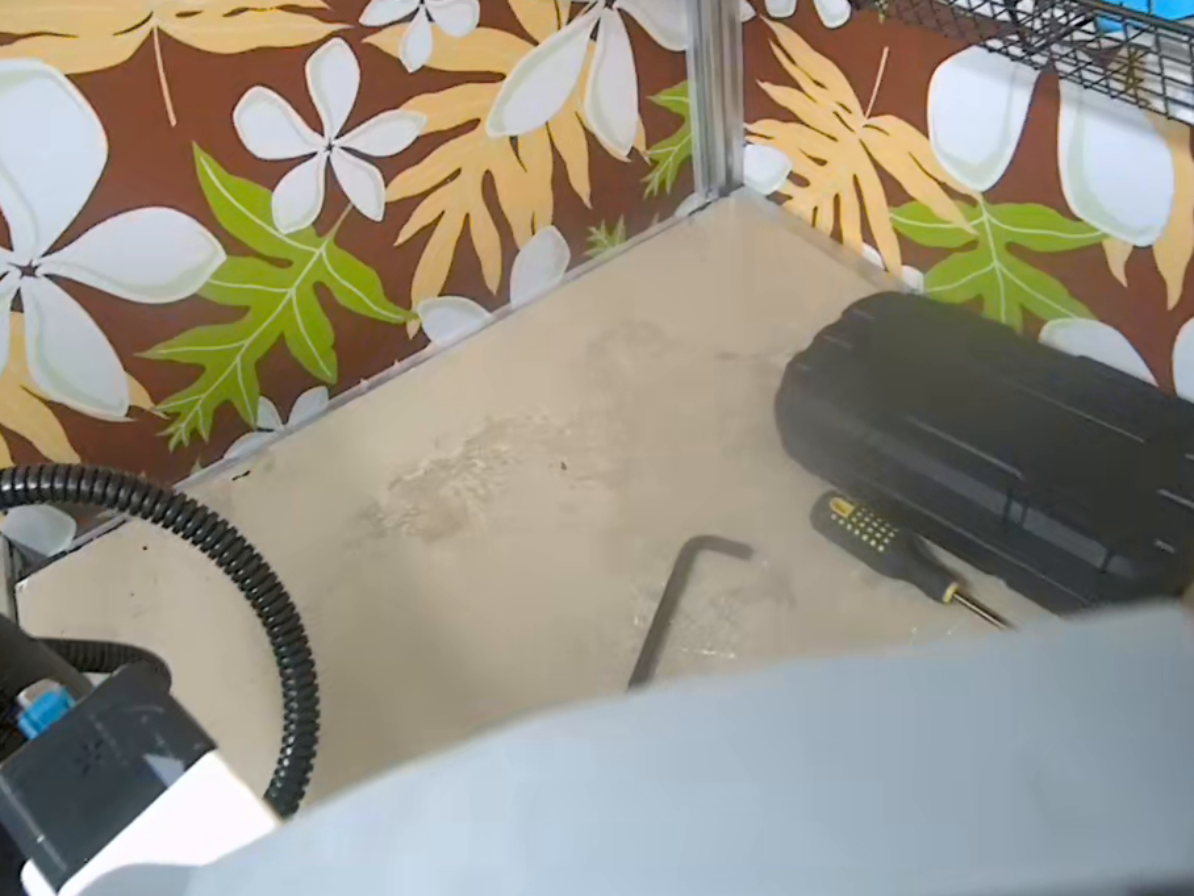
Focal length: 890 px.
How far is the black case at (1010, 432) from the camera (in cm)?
55.9
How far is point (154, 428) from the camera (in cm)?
74.4
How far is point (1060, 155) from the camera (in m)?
0.590
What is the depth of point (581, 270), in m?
0.907
